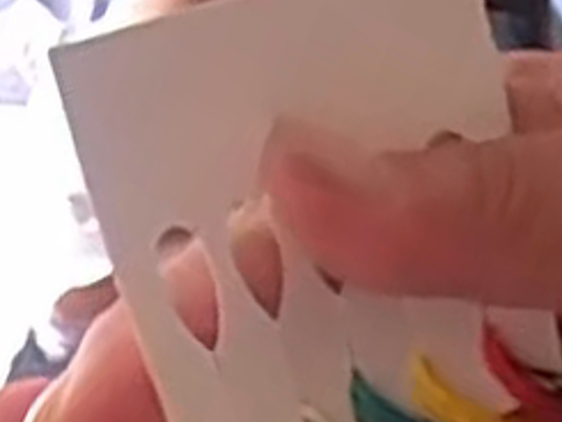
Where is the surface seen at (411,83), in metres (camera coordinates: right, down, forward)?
(0.017, -0.017, 0.216)

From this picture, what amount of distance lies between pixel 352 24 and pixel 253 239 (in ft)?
0.109

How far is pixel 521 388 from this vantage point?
222mm

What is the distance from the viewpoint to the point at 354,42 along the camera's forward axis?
0.697 feet

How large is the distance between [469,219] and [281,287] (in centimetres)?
2.4

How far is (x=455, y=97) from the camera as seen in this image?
0.716ft

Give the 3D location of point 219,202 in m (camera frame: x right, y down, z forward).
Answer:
(-0.008, -0.001, 0.197)

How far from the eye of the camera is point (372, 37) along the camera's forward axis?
215 millimetres

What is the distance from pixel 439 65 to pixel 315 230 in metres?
0.036

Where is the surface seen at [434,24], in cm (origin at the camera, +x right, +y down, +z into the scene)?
(2.0, -2.5, 21.9)

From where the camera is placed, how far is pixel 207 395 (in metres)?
0.194

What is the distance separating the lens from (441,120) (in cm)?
21.7

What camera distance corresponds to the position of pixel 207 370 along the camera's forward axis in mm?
194

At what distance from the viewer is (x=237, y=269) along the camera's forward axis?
7.81 inches

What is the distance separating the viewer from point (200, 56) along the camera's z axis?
0.195 m
